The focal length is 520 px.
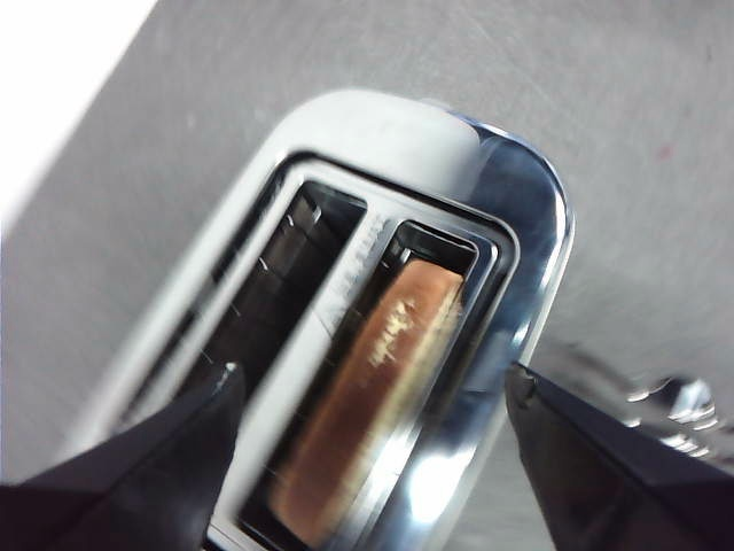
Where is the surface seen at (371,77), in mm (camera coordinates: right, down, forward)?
(-4, -180, 474)

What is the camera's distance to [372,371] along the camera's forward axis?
6.10 inches

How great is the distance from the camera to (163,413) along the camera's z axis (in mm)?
103

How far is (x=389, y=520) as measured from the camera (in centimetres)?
18.9

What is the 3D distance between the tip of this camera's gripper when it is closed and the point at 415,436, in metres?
0.075

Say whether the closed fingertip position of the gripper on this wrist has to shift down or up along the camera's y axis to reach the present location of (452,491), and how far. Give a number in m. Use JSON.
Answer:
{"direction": "down", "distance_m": 0.053}

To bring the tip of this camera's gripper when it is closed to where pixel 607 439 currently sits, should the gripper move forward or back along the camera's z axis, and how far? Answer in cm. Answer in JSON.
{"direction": "back", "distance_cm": 4.1}

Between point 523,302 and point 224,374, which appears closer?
point 224,374

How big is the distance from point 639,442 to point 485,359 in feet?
0.359

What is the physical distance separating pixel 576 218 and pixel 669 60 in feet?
0.493

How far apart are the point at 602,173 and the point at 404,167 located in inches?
9.05

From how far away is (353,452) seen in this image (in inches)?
6.00

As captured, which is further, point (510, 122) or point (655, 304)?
point (510, 122)

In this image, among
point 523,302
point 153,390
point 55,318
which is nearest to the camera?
point 523,302

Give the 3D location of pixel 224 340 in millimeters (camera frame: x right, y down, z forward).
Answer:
(-72, 31, 249)

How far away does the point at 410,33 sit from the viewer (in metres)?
0.480

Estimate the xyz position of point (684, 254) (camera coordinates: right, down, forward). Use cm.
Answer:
(21.6, -1.5, 36.7)

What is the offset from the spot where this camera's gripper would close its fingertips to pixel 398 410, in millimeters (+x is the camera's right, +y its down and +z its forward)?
(7, 15, 30)

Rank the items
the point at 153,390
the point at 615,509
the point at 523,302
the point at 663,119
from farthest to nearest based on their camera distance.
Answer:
the point at 663,119, the point at 153,390, the point at 523,302, the point at 615,509

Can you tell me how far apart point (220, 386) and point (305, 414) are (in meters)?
0.105

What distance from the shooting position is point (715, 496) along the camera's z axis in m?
0.064

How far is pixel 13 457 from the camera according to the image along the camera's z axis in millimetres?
443

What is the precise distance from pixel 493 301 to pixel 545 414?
10.2 centimetres

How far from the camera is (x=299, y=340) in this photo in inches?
8.80

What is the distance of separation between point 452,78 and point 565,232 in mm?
287

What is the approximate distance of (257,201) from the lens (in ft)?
0.819

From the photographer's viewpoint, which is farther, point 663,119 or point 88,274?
point 88,274
